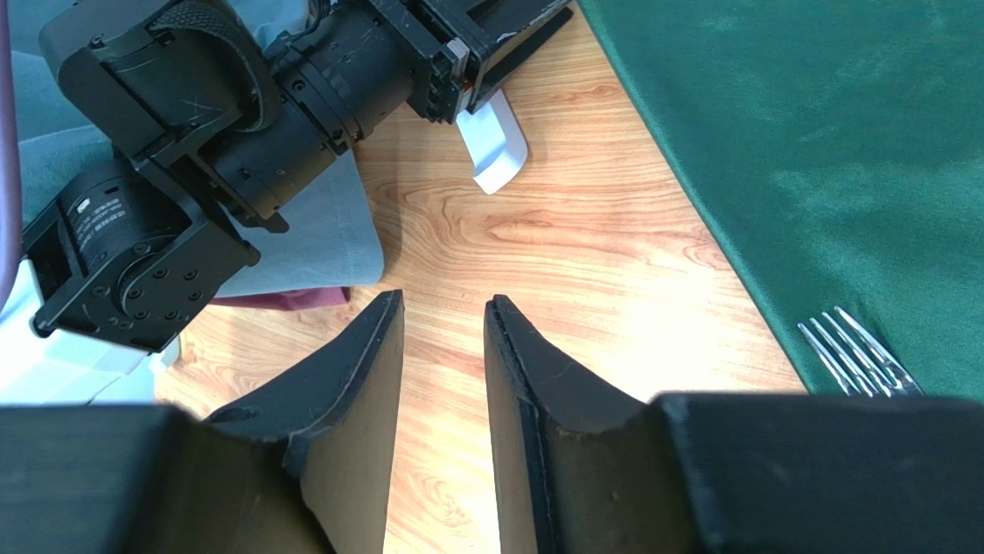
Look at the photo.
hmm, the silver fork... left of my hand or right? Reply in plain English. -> I'm going with right.
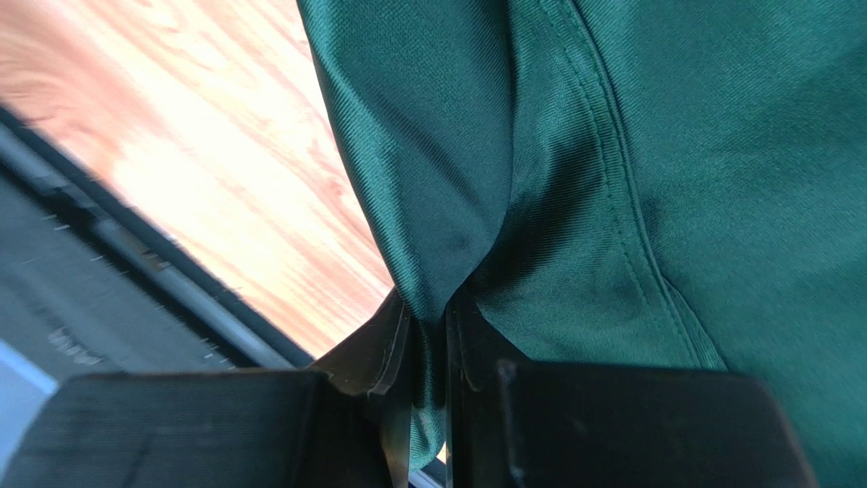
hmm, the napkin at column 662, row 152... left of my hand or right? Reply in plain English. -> I'm going with right.
